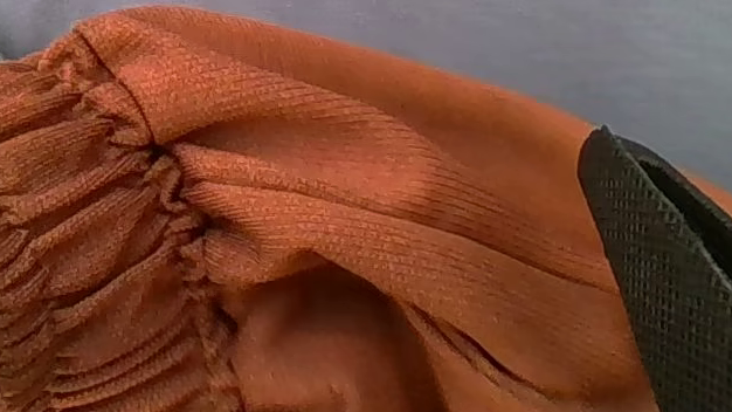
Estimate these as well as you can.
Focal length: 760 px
Query: depth from camera for the surface at (268, 186)
(in cm) Round it. Digits only.
Result: 12
Query: please estimate depth for the surface at (208, 295)
(in cm) Round it. Digits only.
Result: 12
Query: Which one's nearer, the surface at (12, 49) or the surface at (302, 126)?
Result: surface at (302, 126)
Query: Give me the range from the camera to the surface at (204, 385). (in cm) Round it. Digits only.
Result: 12
Query: Checking: how far is the surface at (172, 405) from my camera right now? (in cm) Round it. Digits only.
Result: 11
Query: In this picture, how far from the camera is the surface at (457, 331)? (in cm) Round it. Digits only.
Result: 13
